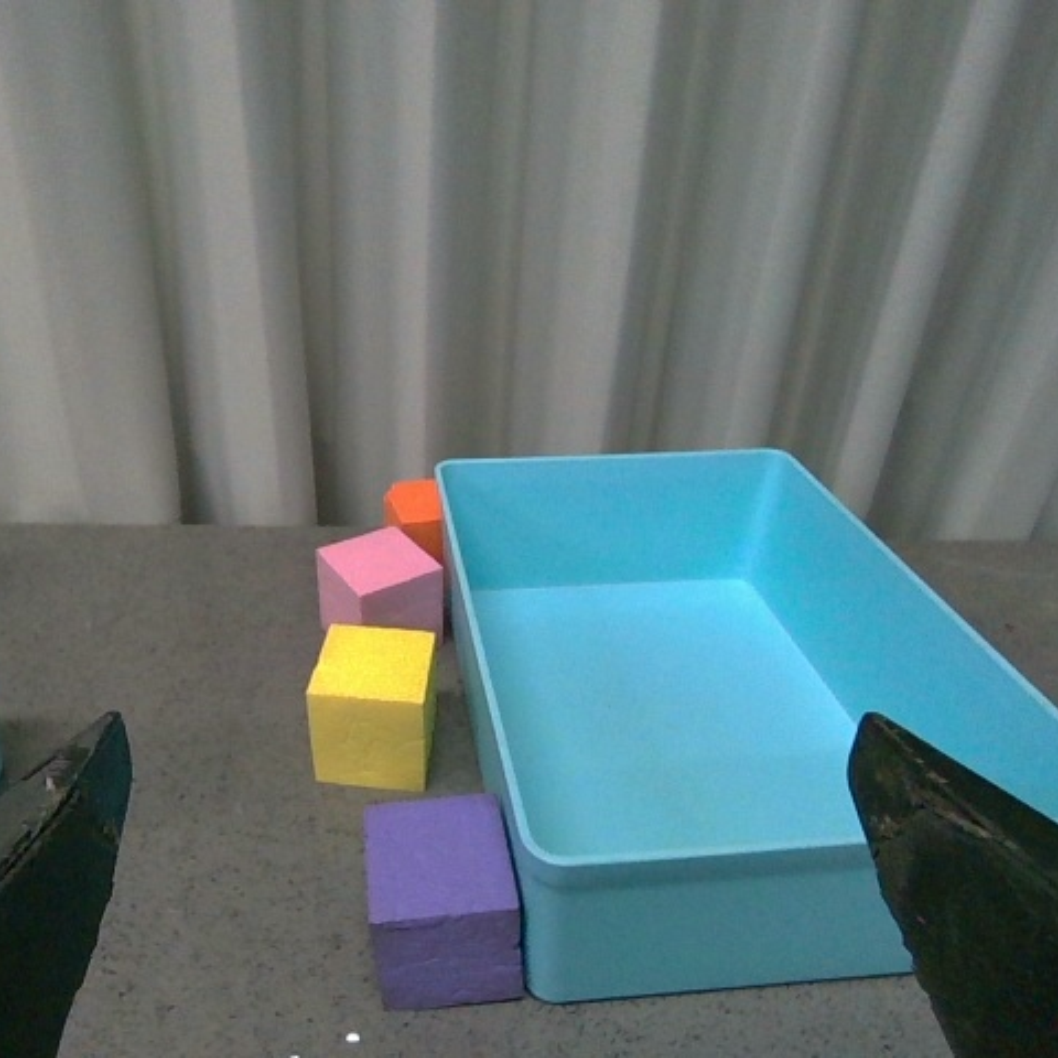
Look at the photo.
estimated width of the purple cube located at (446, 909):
5.7 centimeters.
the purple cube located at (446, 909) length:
8.2 centimeters.
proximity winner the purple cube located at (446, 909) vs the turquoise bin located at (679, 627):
The purple cube.
